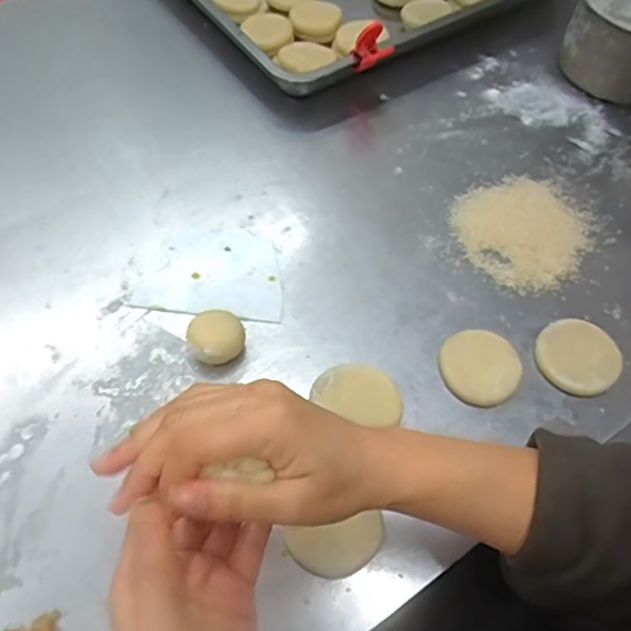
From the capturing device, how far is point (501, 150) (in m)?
0.608

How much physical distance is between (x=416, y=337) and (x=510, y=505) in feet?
0.632

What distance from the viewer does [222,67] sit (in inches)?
25.58

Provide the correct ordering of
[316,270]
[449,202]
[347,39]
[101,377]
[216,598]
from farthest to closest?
[347,39] → [449,202] → [316,270] → [101,377] → [216,598]

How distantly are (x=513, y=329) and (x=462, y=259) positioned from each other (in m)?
0.082

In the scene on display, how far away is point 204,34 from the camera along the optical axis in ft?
2.223

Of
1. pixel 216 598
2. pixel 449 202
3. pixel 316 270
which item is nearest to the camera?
pixel 216 598

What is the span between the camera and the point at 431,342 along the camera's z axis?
0.479m

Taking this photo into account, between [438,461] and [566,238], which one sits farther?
[566,238]

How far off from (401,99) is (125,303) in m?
0.382

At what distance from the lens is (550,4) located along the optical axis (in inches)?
31.23

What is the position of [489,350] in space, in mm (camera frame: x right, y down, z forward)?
(142, 28, 470)

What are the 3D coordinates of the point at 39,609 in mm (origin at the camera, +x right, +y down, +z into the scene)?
(-172, 184, 360)

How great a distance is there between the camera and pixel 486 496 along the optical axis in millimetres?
307

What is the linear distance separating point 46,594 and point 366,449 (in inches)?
9.32

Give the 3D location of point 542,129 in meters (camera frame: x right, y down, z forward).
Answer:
(0.251, -0.206, 0.636)

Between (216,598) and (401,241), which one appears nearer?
(216,598)

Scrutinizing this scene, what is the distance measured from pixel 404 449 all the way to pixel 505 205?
346 millimetres

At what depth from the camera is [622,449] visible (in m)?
0.340

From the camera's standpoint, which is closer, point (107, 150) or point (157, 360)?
point (157, 360)

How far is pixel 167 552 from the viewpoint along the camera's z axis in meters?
0.226

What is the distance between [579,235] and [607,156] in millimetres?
130

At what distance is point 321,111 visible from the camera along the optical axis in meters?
0.635
